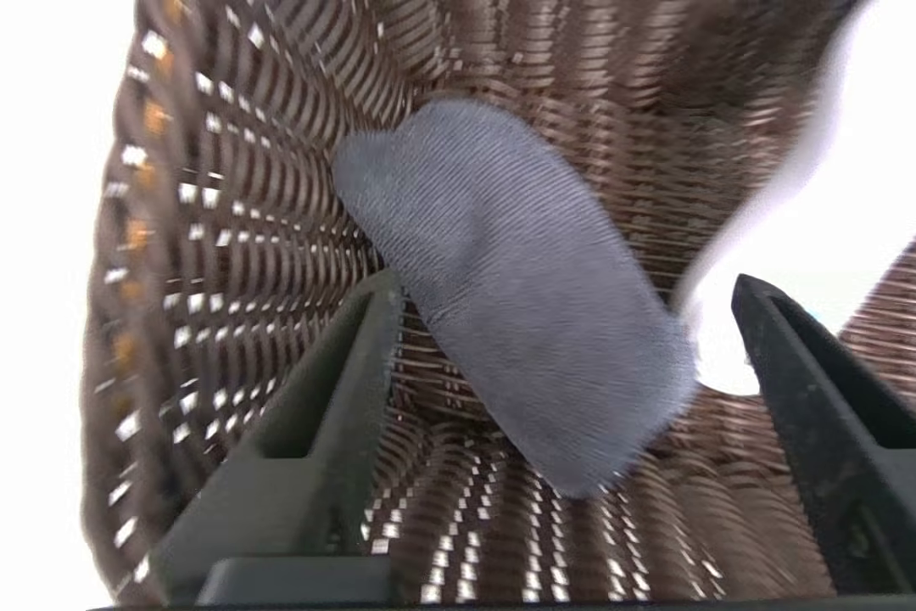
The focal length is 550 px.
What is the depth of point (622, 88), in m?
0.206
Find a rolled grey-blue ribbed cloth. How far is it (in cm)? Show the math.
Position in the image: (527, 298)
Edge pixels: (435, 340), (607, 217)
Size in the image = √((607 − 435)² + (340 − 217)²) = 211 px
True size ≈ 7.8 cm
Distance = focal length × true size / size in the image = 550 × 7.8 / 211 = 20.3 cm
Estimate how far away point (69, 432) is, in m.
0.212
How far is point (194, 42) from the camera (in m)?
0.108
